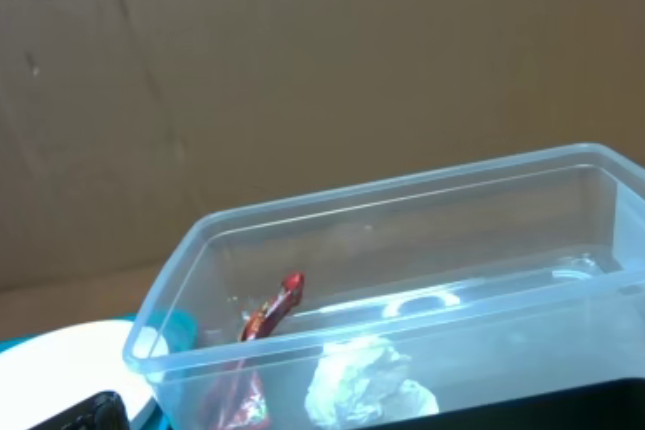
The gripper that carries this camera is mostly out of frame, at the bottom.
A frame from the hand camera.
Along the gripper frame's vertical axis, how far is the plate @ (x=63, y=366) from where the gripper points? down by 0.223 metres
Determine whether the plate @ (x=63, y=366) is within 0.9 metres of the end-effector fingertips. yes
